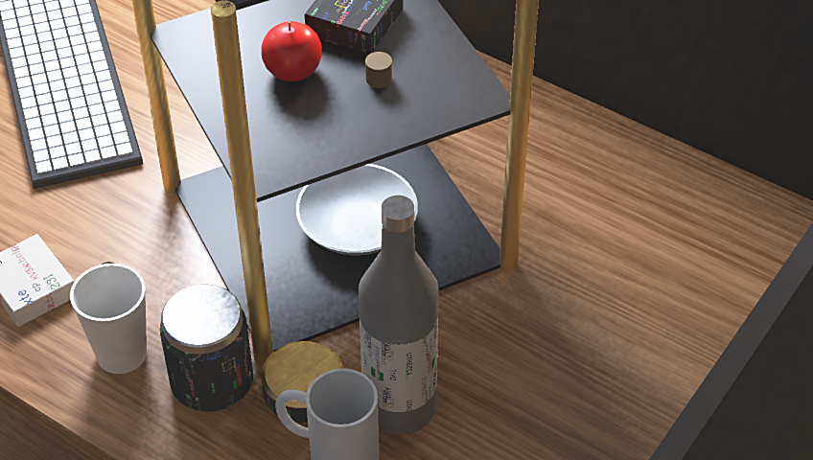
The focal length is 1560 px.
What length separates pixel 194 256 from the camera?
1.75m

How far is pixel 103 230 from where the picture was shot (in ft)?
5.82

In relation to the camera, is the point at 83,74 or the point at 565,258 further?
the point at 83,74

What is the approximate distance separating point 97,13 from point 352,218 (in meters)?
0.49

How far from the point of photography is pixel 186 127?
1884 millimetres

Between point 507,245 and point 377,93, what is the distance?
0.805ft

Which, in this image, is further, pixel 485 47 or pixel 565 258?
pixel 485 47

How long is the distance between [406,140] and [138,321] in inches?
13.12

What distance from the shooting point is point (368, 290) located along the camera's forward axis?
1.45 metres

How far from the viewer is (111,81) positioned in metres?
1.91

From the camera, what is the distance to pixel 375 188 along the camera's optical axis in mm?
1791

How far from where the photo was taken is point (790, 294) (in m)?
1.26

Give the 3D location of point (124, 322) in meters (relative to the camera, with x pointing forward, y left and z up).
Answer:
(1.566, 0.284, -0.093)

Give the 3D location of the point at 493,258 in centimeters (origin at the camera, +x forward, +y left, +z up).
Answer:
(173.6, -9.7, -3.2)

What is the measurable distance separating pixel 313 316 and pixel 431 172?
25.1 cm

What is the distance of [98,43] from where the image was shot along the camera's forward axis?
6.432 feet

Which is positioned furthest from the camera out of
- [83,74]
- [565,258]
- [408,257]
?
[83,74]

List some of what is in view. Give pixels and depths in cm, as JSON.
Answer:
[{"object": "cylinder", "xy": [379, 69], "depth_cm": 155.7}, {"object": "jar", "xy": [206, 348], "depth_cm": 152.7}]
